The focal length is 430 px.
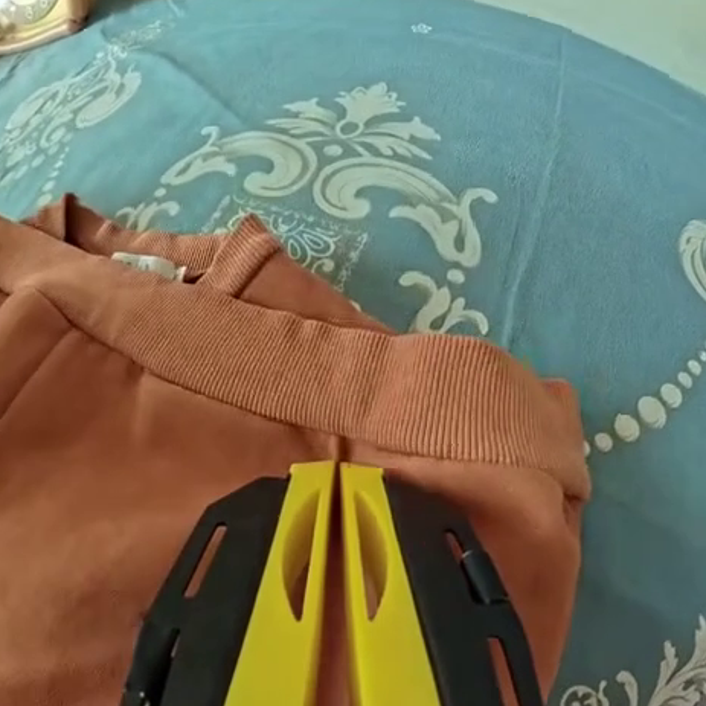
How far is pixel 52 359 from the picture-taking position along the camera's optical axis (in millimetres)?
256

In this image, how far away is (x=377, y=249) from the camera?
0.345 m

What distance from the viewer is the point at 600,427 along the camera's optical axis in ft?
0.875

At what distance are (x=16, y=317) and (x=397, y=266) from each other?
11.14 inches

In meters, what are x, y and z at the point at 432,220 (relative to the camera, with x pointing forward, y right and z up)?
(0.357, 0.065, 0.113)

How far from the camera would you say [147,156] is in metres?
0.434

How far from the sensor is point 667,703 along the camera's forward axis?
0.557ft

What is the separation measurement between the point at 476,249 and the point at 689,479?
23.7cm

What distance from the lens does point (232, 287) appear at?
0.287 meters

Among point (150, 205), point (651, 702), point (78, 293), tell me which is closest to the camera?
point (651, 702)

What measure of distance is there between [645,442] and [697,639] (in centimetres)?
14.5

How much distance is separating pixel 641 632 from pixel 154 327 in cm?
37.5

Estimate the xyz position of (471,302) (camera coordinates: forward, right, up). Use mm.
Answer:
(318, 88, 40)

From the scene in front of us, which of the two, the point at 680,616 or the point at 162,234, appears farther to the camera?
the point at 162,234

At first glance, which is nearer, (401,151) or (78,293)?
(78,293)

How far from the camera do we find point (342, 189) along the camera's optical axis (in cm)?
37.8

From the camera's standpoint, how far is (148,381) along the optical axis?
0.825ft

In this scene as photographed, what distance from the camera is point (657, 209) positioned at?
36.6cm

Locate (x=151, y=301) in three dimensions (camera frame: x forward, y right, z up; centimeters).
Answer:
(27.2, -13.2, 4.0)

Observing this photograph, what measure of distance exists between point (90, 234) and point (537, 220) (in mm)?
403

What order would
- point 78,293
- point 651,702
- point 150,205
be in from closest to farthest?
point 651,702 → point 78,293 → point 150,205

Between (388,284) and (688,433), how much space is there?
253mm
